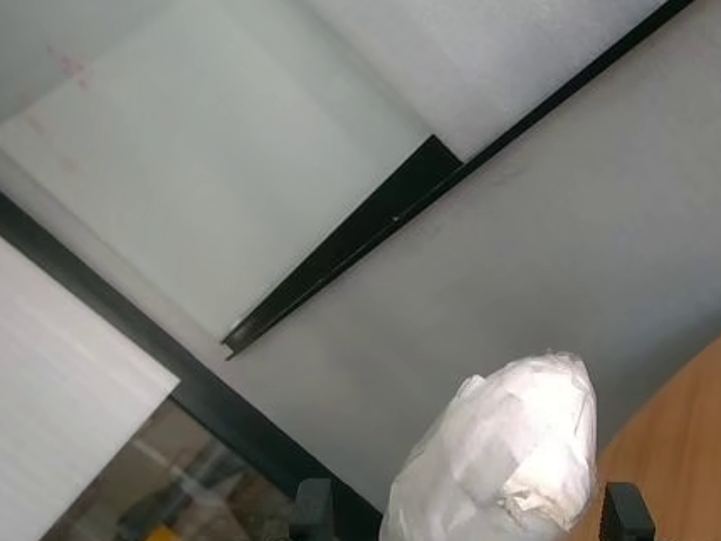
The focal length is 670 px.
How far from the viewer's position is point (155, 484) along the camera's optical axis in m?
3.999

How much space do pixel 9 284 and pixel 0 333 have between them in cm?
15.0

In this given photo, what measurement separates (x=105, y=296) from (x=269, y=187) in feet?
4.362

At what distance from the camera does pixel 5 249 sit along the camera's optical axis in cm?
213.3

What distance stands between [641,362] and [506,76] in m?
0.414

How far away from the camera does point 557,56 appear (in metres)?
0.540

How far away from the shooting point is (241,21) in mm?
801

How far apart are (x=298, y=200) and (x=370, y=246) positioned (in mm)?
139

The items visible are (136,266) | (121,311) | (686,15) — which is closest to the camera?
(686,15)

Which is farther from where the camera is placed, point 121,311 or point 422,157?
point 121,311

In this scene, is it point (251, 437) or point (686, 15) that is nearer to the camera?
point (686, 15)

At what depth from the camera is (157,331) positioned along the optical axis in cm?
221.9

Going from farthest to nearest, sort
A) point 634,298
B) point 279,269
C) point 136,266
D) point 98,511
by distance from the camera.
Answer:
point 98,511 → point 136,266 → point 279,269 → point 634,298

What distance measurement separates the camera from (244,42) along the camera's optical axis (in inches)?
32.48

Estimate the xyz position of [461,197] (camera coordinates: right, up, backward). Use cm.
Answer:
(12.0, 8.6, -78.5)

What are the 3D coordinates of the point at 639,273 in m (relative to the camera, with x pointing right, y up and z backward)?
(0.299, -0.002, -0.688)

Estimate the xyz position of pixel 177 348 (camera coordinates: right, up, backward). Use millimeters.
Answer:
(-597, -260, -2230)

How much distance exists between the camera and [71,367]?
212.5 centimetres

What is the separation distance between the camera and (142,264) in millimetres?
1811

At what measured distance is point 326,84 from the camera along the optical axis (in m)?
0.782

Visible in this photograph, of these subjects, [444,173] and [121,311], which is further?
[121,311]

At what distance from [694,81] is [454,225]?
14.62 inches

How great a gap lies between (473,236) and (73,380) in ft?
5.569
